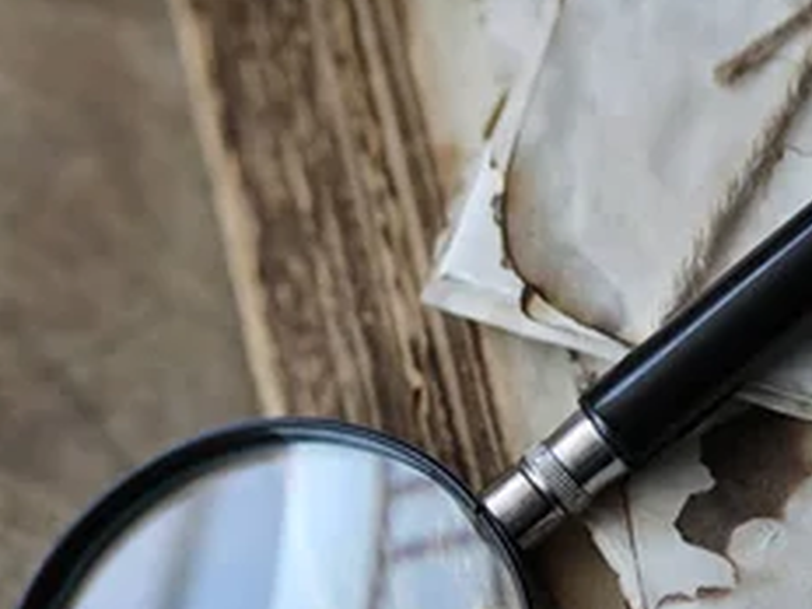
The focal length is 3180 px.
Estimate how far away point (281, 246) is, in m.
0.486
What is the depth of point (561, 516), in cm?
42.8
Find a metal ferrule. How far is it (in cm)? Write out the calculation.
Pixel: (554, 481)
Endpoints: (502, 526), (603, 439)
Span in the image = sqrt((603 - 502)^2 + (526 - 439)^2) = 133 px
Physical span: about 1.8 cm
Depth = focal length * physical span / span in the image = 3180 * 1.8 / 133 = 43.0 cm
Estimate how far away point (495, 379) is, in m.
0.454
